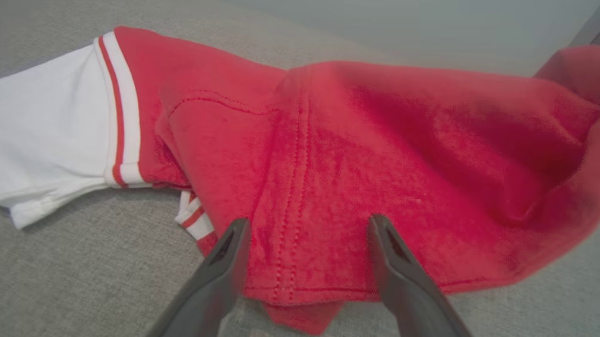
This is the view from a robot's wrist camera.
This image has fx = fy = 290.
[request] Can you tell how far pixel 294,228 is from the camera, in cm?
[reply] ~11.3 centimetres
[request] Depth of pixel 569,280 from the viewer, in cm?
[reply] ~15.4 centimetres
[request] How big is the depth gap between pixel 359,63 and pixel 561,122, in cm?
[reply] ~4.1 centimetres
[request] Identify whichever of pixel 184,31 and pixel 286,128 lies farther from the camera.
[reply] pixel 184,31
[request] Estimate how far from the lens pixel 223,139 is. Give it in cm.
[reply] ~14.1 centimetres
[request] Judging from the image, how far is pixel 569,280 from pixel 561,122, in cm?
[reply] ~11.1 centimetres
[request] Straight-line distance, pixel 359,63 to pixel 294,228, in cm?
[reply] ~8.6 centimetres
